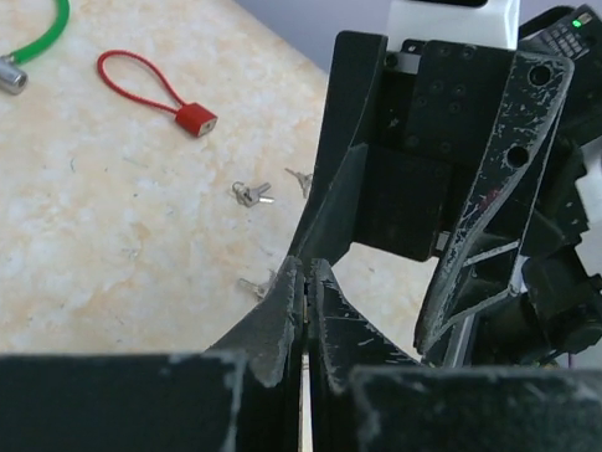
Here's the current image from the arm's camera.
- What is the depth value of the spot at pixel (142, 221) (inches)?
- 16.5 inches
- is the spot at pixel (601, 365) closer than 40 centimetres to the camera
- no
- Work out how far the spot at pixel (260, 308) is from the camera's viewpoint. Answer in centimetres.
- 10.5 centimetres
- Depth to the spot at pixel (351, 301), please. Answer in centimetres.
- 48.0 centimetres
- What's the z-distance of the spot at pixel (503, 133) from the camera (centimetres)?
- 18.2 centimetres
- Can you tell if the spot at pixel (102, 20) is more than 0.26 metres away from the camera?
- yes
